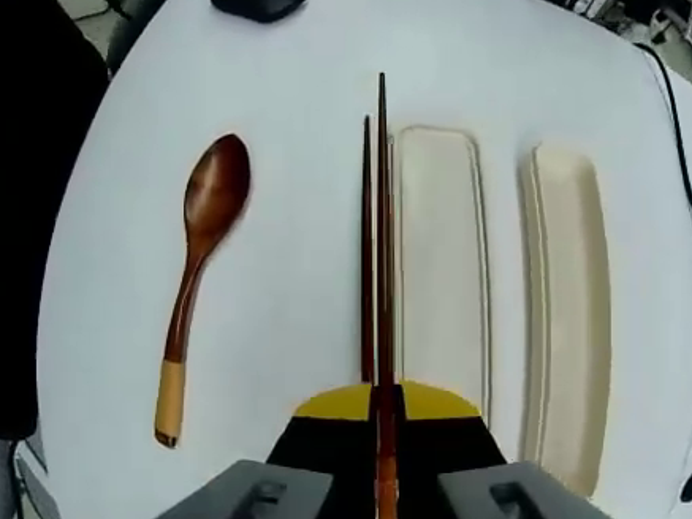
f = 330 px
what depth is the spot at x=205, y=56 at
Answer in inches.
around 8.4 inches

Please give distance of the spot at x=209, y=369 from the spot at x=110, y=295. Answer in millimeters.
around 84 millimeters

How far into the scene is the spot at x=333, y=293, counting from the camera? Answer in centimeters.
around 18.0 centimeters

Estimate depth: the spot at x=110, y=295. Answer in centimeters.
around 17.6 centimeters

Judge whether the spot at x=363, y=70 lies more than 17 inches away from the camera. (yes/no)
no

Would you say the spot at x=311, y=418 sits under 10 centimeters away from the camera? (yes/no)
yes

